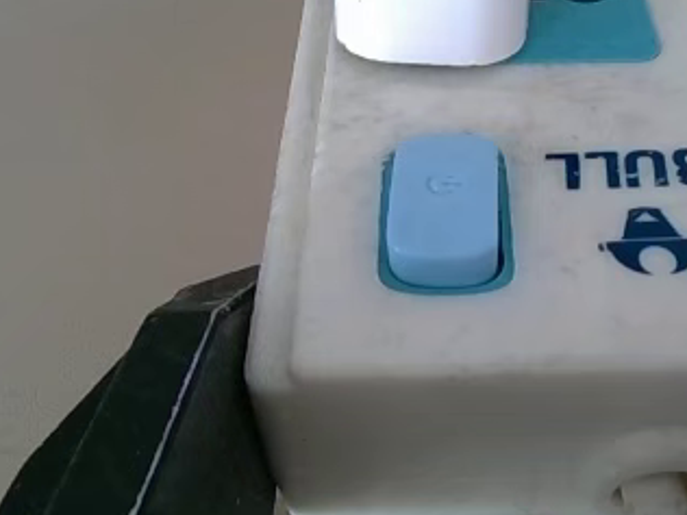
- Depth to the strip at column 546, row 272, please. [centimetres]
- about 7.8 centimetres
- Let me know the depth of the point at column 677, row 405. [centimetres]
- about 7.2 centimetres
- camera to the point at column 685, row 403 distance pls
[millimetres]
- about 72 millimetres
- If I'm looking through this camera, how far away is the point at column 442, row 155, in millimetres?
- about 85 millimetres
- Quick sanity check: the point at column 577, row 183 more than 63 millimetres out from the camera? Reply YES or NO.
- YES
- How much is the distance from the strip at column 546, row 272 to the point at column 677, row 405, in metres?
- about 0.016 metres
